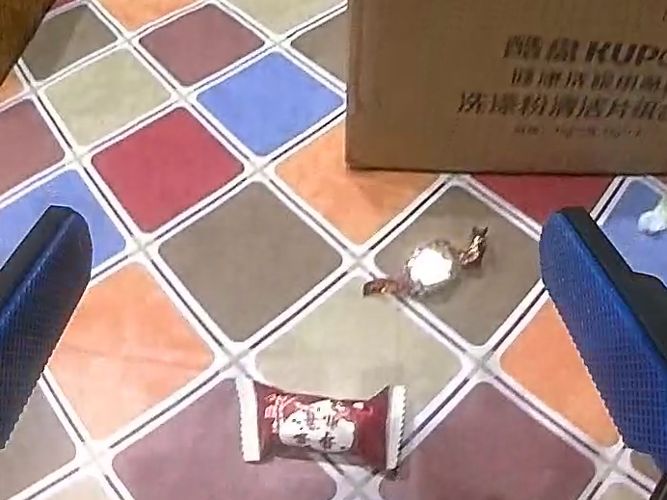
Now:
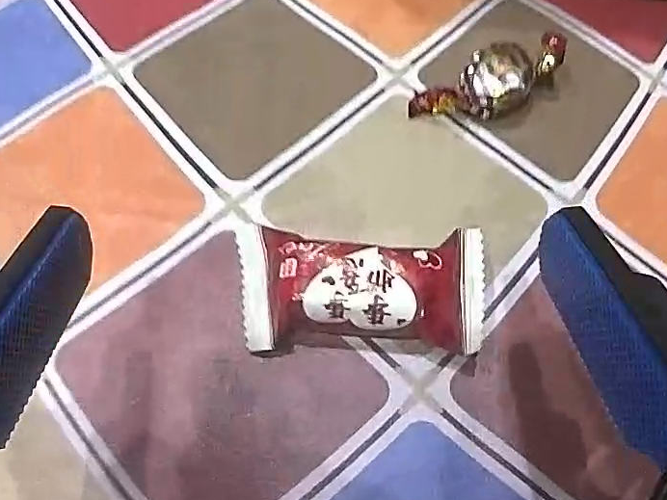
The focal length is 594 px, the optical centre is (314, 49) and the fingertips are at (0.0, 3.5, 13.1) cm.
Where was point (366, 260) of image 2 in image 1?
[322, 408]
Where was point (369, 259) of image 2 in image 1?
[324, 407]
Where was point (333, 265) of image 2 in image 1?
[300, 410]
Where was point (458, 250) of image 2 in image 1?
[386, 401]
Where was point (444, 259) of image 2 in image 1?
[376, 407]
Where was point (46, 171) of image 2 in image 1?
[94, 328]
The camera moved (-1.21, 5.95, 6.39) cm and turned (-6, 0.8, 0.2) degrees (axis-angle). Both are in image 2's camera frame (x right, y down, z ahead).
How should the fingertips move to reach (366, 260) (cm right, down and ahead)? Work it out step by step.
Same point in image 1: (322, 408)
Lens distortion: too large to triangulate
Depth ~ 13.7 cm
Right of the camera ~ 1.2 cm
Down from the camera ~ 5.1 cm
From the fingertips = (right, down, depth) - fingertips = (1.2, 5.1, 13.7) - (0.0, 3.5, 13.1) = (1.2, 1.6, 0.6) cm
Is that point where the fingertips would close? maybe
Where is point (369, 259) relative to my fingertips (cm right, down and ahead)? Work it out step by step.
Same point in image 1: (324, 407)
Lens distortion: too large to triangulate
Depth ~ 13.7 cm
Right of the camera ~ 1.3 cm
Down from the camera ~ 5.1 cm
From the fingertips = (right, down, depth) - fingertips = (1.3, 5.1, 13.7) - (0.0, 3.5, 13.1) = (1.3, 1.6, 0.6) cm
Is that point where the fingertips would close? maybe
